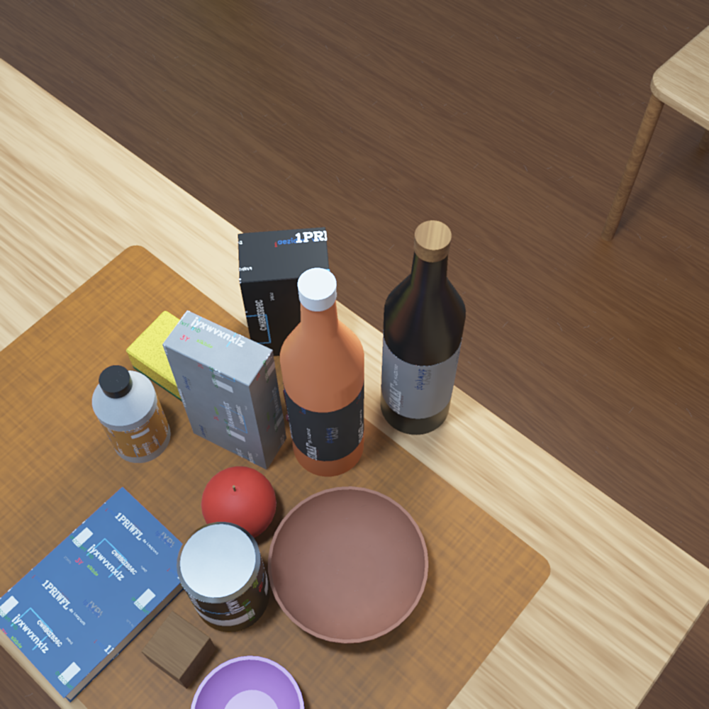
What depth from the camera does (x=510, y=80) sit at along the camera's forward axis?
2.357 m

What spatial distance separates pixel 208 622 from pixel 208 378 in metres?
0.233

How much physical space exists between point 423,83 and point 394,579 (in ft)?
5.559

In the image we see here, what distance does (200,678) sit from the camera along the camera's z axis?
88.5 cm

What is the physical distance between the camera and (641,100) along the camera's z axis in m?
2.320

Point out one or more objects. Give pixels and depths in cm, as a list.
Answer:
- bowl [347, 564]: 93.5 cm
- bottle [422, 337]: 84.5 cm

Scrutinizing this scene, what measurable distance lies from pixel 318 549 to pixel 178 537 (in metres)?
0.144

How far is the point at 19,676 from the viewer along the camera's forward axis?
163.7 cm

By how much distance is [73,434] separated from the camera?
3.325 ft

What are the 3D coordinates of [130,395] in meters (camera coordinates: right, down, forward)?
(-0.216, 0.039, 0.911)

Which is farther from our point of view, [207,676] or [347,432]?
[347,432]

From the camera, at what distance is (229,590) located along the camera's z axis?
816 millimetres

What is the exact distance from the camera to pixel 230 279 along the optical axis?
1.115 m

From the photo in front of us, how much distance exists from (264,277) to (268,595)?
0.310 meters

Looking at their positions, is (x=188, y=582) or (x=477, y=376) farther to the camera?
(x=477, y=376)

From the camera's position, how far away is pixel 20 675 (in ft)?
5.376

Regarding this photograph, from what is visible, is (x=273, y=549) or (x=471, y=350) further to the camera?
(x=471, y=350)

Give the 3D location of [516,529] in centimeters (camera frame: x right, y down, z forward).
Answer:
(16.5, 17.8, 95.7)
